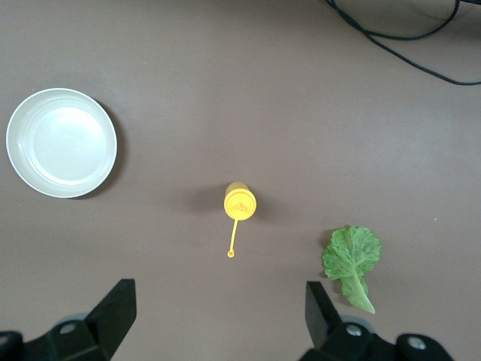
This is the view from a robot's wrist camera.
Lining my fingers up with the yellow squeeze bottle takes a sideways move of 0.9 cm right.
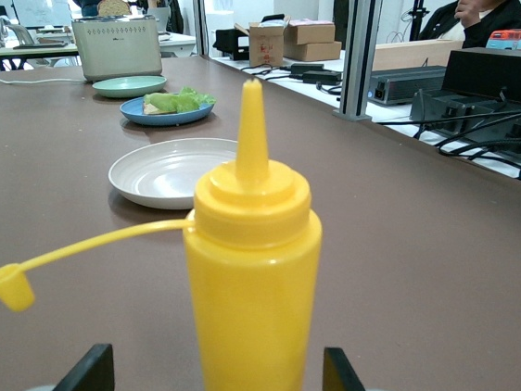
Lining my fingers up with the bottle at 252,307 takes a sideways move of 1.3 cm right.
